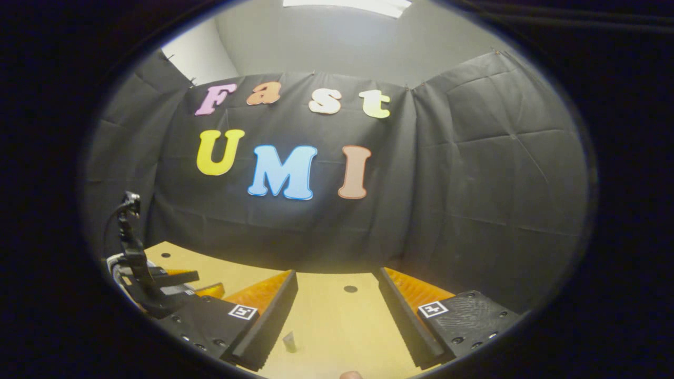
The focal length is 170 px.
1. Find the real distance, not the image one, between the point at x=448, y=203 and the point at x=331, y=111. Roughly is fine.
0.76 m
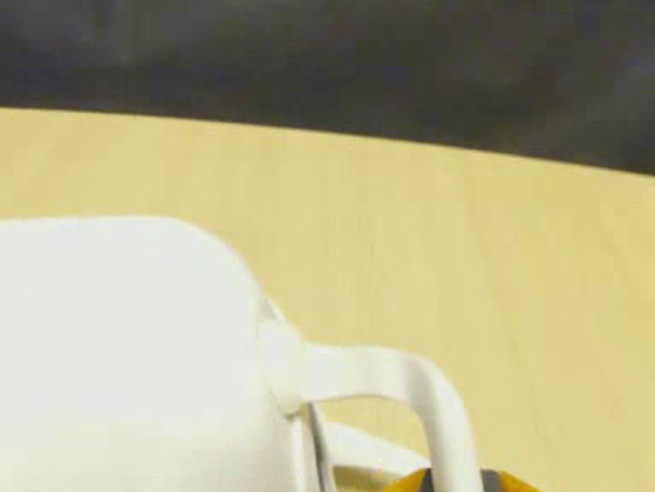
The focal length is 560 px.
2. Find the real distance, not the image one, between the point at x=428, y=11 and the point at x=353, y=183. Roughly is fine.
0.35 m
